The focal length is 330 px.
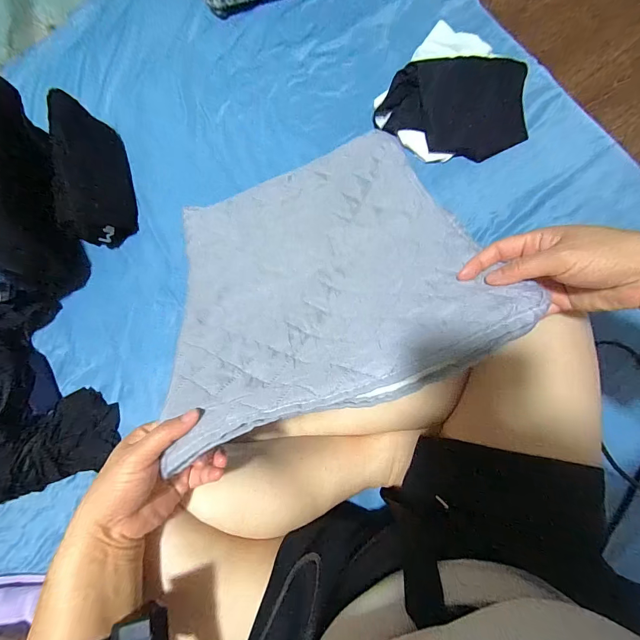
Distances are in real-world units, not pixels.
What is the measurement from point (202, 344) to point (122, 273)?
31.4 centimetres

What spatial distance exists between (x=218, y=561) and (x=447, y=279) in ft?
1.209

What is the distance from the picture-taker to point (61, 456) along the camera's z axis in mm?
525

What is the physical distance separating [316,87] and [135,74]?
1.094 ft

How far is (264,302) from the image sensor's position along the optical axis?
414mm

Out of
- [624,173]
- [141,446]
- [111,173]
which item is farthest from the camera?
[111,173]

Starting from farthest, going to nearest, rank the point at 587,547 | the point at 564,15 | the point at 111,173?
the point at 564,15 → the point at 111,173 → the point at 587,547

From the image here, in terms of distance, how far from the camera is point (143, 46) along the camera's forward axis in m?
0.597

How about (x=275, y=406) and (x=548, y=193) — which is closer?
(x=275, y=406)

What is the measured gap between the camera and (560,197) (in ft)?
1.600

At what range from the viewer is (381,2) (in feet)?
1.793

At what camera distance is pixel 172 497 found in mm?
317

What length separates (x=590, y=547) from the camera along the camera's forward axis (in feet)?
1.108

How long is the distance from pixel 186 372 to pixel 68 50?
2.248 feet

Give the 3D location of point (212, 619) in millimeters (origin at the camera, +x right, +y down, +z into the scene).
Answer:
(-102, 284, 316)

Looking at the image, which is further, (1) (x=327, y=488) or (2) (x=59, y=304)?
(2) (x=59, y=304)

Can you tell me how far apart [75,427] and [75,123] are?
476 millimetres

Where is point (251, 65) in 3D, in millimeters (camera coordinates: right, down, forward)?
(-117, -435, 570)

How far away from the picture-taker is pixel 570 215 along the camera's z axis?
0.488 m

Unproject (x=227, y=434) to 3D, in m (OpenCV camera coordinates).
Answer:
(-0.078, 0.096, 0.279)

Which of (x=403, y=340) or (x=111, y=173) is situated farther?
(x=111, y=173)

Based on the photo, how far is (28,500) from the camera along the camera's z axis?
1.833 ft

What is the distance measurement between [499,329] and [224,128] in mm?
549
